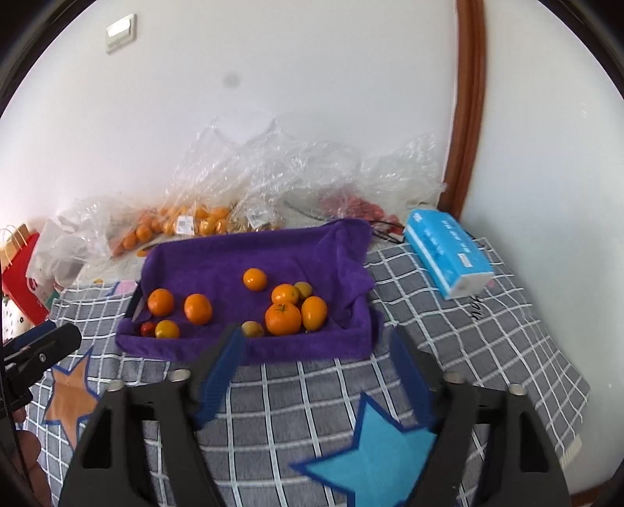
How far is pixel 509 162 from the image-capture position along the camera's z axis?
354 mm

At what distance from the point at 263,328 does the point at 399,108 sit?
0.516m

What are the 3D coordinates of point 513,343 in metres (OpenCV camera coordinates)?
(0.277, 0.109, 0.241)

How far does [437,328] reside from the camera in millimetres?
271

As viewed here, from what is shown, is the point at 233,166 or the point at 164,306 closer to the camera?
the point at 164,306

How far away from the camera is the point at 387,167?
46.7 cm

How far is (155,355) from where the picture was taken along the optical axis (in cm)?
23.7

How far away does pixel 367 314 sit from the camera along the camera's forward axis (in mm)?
264

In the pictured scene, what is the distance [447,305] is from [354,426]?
0.209 metres

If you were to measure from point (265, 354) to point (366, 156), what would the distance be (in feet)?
1.492

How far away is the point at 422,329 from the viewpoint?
27.4 cm

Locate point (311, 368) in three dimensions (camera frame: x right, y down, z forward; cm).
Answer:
(-0.6, 11.4, 25.1)

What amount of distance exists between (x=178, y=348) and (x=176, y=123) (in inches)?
17.43

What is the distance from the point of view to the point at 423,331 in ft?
0.893

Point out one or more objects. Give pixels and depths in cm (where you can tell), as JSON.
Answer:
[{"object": "blue tissue pack", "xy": [449, 250], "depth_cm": 30.4}, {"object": "red paper bag", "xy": [20, 269]}, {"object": "purple towel", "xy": [234, 257], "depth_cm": 38.5}]

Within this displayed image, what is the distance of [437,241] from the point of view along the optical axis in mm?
322

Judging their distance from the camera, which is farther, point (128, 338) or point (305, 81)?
point (305, 81)

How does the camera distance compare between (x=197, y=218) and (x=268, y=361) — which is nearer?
(x=268, y=361)
